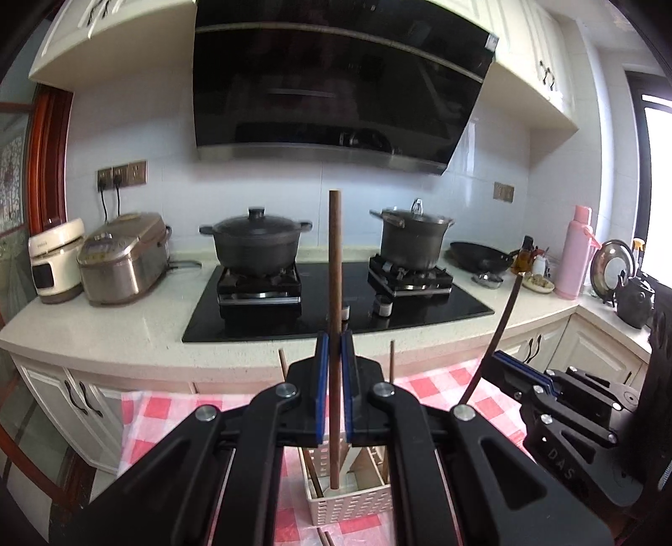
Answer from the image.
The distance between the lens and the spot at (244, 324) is 527 millimetres.
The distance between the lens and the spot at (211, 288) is 670 millimetres.
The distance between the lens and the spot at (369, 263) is 877 millimetres.
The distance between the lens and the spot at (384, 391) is 78 millimetres.
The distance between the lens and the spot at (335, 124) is 703 millimetres.
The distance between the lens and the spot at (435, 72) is 570 millimetres.
